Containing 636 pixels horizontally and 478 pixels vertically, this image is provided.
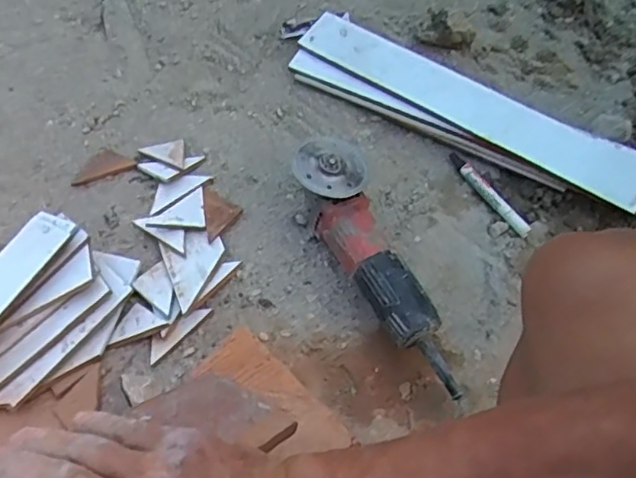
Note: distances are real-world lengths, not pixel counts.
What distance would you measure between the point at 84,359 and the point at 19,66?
0.50 meters

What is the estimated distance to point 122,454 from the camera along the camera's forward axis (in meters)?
0.27

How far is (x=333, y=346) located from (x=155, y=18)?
0.59m

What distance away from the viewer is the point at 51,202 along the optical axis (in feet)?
2.76

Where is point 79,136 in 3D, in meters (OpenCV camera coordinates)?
(-0.346, -0.149, 0.881)

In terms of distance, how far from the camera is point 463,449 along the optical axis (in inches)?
10.53

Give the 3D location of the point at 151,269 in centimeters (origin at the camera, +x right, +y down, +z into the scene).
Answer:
(-20.9, 3.8, 76.3)

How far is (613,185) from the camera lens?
2.449 feet

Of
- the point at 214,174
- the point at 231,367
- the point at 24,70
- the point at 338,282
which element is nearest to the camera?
the point at 231,367

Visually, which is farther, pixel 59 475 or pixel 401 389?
pixel 401 389

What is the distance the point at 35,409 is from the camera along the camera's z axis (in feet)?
2.27

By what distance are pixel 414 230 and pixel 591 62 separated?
41.3cm

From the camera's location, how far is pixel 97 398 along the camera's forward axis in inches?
27.19

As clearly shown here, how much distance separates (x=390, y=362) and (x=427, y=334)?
2.92 inches

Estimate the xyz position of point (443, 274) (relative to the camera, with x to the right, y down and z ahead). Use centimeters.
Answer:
(15.5, 4.4, 75.0)

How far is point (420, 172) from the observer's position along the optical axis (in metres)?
0.82

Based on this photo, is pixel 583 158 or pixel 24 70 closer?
pixel 583 158

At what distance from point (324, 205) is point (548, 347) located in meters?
0.41

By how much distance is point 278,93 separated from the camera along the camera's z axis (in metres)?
0.89

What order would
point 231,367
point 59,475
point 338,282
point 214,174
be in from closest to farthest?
point 59,475, point 231,367, point 338,282, point 214,174

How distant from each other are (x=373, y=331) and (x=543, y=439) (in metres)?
0.47

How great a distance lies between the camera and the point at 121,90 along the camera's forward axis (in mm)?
906

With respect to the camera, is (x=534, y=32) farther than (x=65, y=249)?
Yes
